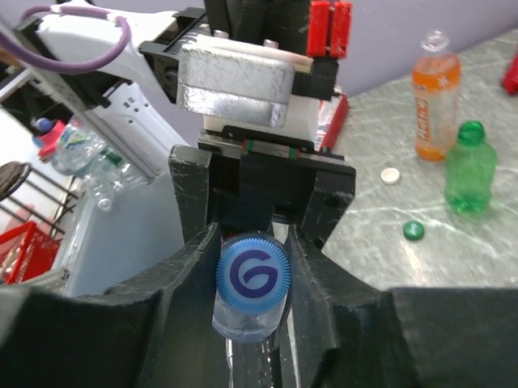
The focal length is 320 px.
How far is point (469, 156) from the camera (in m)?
0.397
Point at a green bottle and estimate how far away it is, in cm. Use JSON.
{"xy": [472, 159], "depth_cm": 39.7}
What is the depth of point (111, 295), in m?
0.067
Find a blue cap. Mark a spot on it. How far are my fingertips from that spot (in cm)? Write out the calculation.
Where the fingertips would meet: pixel (253, 231), depth: about 14.9 cm
Blue cap: pixel (252, 271), depth: about 13.1 cm
Forward = object depth - fingertip depth = 13.1 - 14.9 = -1.8 cm
Right of the fingertips: about 0.0 cm
Down from the fingertips: about 1.4 cm
Distance = sqrt(forward^2 + right^2 + down^2) = sqrt((-1.8)^2 + 0.0^2 + 1.4^2) = 2.3 cm
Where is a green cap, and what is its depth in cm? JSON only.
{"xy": [413, 229], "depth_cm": 48.7}
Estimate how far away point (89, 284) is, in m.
0.776
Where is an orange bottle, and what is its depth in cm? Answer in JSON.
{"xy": [435, 74], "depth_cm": 43.5}
